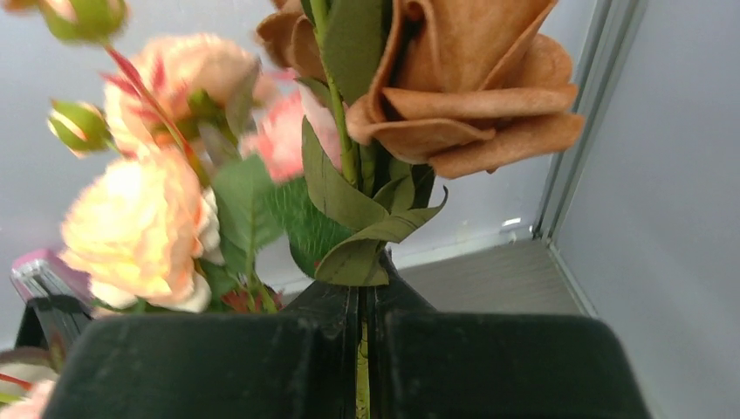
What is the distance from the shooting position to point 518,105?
0.239 ft

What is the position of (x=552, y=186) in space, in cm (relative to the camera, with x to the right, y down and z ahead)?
(26.3, -3.6, 54.7)

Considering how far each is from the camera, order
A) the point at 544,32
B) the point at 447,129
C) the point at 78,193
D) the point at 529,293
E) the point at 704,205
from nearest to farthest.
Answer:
the point at 447,129, the point at 704,205, the point at 544,32, the point at 78,193, the point at 529,293

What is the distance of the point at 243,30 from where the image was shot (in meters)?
0.336

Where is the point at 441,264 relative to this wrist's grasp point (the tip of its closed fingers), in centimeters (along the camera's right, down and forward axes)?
(11.2, 6.8, 45.0)

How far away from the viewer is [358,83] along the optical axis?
3.19 inches

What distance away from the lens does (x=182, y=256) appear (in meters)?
0.142

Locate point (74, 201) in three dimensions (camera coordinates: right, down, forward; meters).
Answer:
(-0.343, -0.011, 0.430)

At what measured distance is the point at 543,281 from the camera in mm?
553

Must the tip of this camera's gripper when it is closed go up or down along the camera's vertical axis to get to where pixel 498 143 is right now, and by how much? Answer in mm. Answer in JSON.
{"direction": "up", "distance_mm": 31}

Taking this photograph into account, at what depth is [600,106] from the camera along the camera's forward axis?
429 mm

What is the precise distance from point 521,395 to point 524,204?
60.8cm

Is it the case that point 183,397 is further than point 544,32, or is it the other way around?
point 544,32

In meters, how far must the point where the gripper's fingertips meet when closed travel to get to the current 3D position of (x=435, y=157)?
0.075

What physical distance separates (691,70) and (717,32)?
33 mm

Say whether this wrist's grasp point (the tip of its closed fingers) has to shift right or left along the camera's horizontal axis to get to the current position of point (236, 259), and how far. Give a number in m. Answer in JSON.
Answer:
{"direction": "left", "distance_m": 0.056}

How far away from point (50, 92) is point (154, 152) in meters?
0.295

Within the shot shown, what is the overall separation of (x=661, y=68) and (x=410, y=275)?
0.398m

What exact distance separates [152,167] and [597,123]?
47.0 cm

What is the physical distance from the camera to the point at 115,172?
144 mm

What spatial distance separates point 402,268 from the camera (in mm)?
605

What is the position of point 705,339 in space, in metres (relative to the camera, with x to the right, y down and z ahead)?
(0.324, 0.125, 0.363)

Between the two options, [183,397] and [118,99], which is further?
[118,99]

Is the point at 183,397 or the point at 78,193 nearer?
the point at 183,397

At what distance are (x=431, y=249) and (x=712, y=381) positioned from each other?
36.1 centimetres

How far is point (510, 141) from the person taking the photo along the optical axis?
79 mm

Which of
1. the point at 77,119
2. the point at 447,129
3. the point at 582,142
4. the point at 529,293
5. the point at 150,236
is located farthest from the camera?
the point at 529,293
